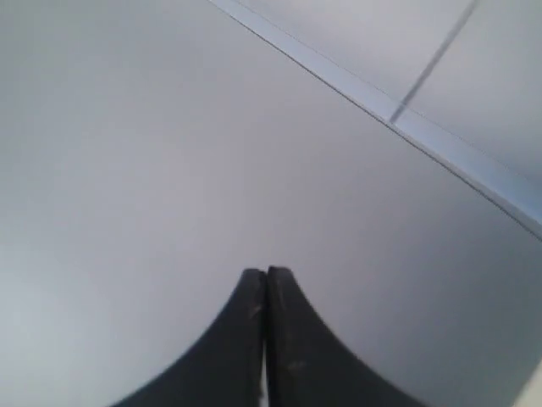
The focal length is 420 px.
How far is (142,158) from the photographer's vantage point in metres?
1.084

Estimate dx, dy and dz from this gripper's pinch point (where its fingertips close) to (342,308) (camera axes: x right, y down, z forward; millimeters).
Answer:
(163, 241, 820)

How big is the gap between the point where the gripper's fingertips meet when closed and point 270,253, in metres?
0.877

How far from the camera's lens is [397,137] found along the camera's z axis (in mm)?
1012

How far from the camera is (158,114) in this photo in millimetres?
1101

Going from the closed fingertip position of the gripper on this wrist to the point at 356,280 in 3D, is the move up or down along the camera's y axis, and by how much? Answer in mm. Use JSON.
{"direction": "down", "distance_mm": 181}

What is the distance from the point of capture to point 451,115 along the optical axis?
3.568 ft

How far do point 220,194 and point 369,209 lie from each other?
36.3 cm

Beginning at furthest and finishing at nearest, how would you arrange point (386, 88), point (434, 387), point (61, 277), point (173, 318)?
point (386, 88)
point (61, 277)
point (173, 318)
point (434, 387)

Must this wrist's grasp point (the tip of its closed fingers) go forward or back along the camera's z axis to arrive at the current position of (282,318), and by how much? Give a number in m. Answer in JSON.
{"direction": "back", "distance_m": 0.032}

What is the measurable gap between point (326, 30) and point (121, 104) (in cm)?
61.2

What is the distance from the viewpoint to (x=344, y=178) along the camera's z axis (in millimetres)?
1005

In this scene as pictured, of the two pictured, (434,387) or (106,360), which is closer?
(434,387)

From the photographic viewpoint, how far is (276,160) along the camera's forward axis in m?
1.033

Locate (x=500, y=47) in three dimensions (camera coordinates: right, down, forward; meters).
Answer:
(0.556, -0.336, 1.020)

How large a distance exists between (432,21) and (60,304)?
1192mm

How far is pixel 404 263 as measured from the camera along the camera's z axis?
0.945 meters

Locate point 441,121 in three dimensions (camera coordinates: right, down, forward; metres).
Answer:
(0.449, -0.170, 1.101)

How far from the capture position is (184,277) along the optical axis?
1.008 m

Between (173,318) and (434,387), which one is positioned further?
(173,318)

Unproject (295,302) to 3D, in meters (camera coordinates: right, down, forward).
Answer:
(0.006, 0.026, 0.095)

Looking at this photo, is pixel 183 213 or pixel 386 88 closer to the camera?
pixel 183 213

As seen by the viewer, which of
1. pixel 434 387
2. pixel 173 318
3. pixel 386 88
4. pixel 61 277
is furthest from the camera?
pixel 386 88

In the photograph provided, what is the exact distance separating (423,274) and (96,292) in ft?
2.560

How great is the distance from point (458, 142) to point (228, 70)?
0.603 meters

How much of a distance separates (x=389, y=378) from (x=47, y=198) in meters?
0.937

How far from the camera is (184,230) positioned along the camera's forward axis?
103.1 centimetres
